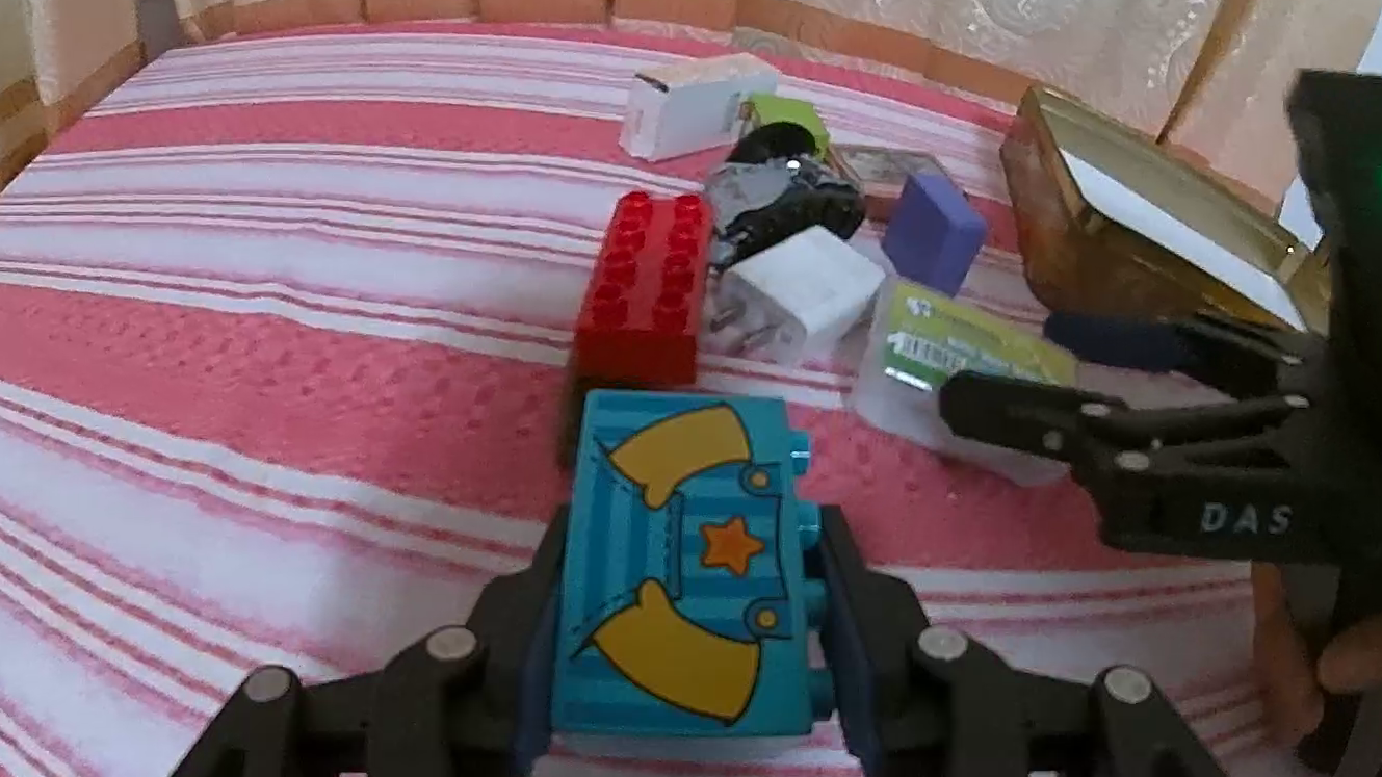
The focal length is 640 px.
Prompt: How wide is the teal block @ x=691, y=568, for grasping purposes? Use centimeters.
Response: 3.9 centimetres, roughly.

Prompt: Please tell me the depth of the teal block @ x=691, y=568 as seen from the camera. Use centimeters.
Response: About 9.6 centimetres.

